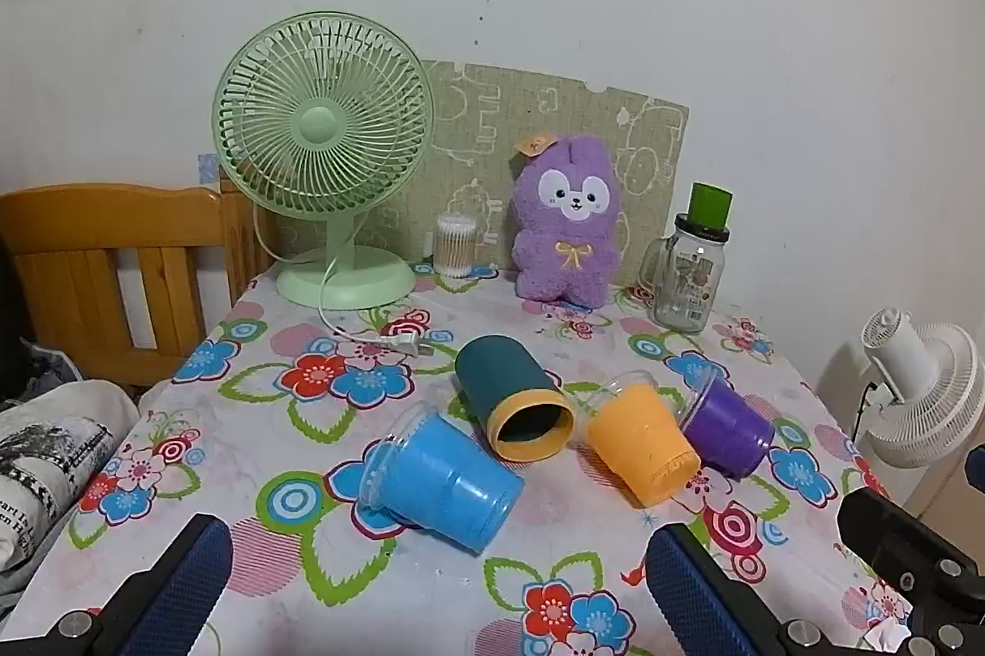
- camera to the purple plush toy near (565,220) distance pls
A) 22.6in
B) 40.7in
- A
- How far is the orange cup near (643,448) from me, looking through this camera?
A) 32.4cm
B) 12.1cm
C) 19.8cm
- A
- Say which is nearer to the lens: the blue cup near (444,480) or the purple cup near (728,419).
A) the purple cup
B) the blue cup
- B
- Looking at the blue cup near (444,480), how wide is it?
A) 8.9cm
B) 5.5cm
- A
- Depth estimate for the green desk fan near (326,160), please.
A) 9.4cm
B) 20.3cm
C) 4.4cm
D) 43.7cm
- D
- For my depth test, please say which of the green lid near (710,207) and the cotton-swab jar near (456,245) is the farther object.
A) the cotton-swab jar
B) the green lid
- A
